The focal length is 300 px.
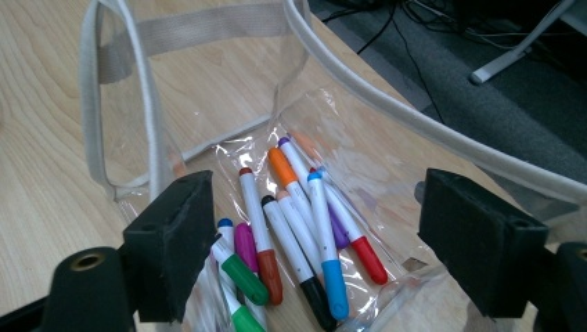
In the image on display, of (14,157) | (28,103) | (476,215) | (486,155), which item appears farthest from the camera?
(28,103)

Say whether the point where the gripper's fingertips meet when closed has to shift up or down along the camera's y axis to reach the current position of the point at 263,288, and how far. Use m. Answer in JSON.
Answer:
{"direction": "down", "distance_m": 0.096}

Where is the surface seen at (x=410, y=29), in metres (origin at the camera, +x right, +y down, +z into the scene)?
(0.632, -0.736, 1.612)

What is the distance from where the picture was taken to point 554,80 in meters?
1.600

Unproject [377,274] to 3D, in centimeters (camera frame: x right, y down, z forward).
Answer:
(8.0, 10.3, 28.4)

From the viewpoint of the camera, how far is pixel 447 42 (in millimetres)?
1609

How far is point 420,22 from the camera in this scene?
165.4 centimetres

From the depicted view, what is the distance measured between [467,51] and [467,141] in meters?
1.814

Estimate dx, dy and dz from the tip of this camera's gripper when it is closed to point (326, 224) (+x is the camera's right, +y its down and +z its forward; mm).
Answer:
(23, 50, 181)

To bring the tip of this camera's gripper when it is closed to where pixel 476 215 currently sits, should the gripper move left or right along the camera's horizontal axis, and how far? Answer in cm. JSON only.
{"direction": "right", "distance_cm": 3.6}

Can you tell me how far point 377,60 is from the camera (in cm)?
146.1

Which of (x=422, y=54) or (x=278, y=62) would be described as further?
(x=422, y=54)

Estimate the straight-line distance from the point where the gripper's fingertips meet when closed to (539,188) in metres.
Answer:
0.088

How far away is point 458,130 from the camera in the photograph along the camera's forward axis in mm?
1321

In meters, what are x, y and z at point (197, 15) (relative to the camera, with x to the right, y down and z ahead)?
(-0.074, -0.116, 0.231)

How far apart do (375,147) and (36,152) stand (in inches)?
14.30

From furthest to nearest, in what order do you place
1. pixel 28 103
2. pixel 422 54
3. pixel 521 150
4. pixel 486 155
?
1. pixel 422 54
2. pixel 521 150
3. pixel 28 103
4. pixel 486 155

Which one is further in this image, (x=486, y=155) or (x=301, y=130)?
(x=301, y=130)

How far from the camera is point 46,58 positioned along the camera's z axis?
35.0 cm

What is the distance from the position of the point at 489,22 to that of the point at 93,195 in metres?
2.146

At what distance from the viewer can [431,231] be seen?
93 millimetres

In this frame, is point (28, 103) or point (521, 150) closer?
point (28, 103)

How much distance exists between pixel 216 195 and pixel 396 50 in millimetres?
1482

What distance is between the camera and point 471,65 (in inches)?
60.99

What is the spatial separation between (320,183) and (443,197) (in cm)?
22.6

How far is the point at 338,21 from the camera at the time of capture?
5.115ft

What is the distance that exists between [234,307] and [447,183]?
8.11 inches
